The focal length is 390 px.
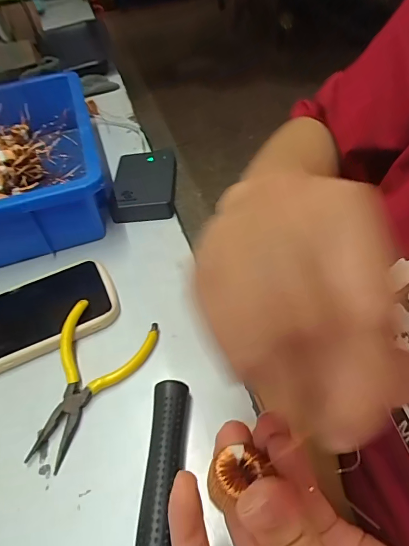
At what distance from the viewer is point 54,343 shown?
31.3 cm

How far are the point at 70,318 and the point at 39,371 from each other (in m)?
0.05

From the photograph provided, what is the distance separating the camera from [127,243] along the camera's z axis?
0.40 meters

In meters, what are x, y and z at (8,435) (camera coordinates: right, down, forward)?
(-0.139, 0.116, 0.277)

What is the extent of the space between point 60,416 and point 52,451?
0.073 ft

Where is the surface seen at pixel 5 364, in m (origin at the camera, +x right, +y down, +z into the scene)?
(-0.156, 0.071, 0.304)

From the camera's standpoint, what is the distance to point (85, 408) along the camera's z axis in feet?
0.91

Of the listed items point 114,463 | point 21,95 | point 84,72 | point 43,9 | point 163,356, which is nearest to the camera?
point 114,463

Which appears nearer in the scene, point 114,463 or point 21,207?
point 114,463

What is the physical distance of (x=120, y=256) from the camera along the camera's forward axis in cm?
38.2

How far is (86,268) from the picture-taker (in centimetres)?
36.5

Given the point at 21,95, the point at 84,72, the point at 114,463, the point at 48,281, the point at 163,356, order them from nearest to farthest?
the point at 114,463, the point at 163,356, the point at 48,281, the point at 21,95, the point at 84,72

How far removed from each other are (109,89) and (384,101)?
51.8 cm

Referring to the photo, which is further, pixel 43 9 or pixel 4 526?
pixel 43 9

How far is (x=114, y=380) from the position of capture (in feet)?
0.95

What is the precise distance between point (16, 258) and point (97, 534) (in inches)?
10.09

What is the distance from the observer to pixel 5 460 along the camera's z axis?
0.871 ft

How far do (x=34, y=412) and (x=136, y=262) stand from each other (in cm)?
15.7

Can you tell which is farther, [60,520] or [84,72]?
[84,72]

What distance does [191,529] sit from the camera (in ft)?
0.51

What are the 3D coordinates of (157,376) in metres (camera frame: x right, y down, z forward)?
(-0.035, 0.078, 0.296)

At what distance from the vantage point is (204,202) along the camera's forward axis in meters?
1.58

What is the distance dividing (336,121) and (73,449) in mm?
286
